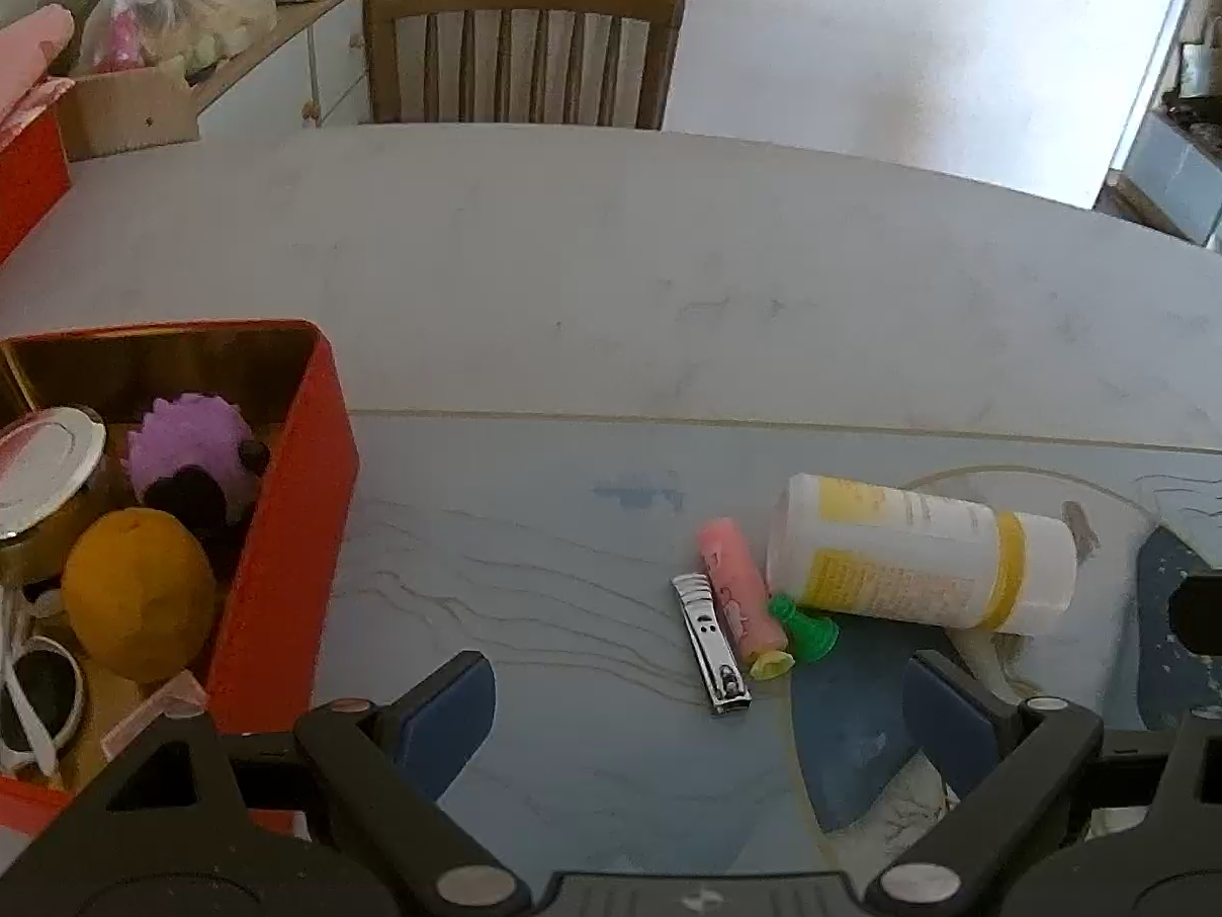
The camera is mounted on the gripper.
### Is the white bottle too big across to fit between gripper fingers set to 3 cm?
Yes

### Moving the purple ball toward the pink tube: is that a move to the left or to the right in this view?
right

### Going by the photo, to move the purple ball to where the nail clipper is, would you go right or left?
right

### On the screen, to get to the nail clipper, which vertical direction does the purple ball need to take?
down

